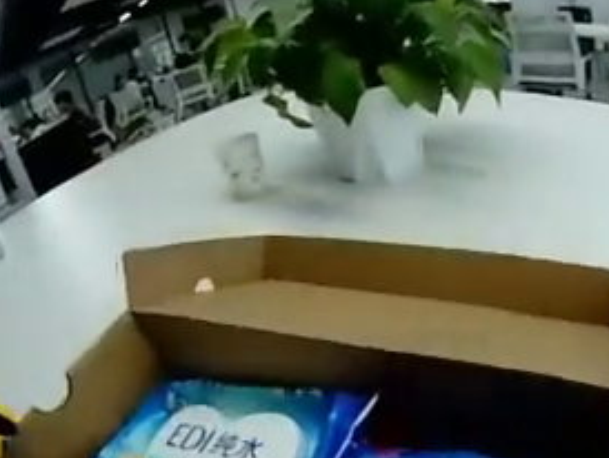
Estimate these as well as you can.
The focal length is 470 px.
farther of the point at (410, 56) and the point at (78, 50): the point at (78, 50)
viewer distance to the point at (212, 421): 25 centimeters
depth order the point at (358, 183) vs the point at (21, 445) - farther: the point at (358, 183)
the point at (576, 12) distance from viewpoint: 407 centimeters
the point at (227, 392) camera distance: 26 centimeters
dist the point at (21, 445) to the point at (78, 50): 639 centimeters
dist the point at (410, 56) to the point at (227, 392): 42 centimeters
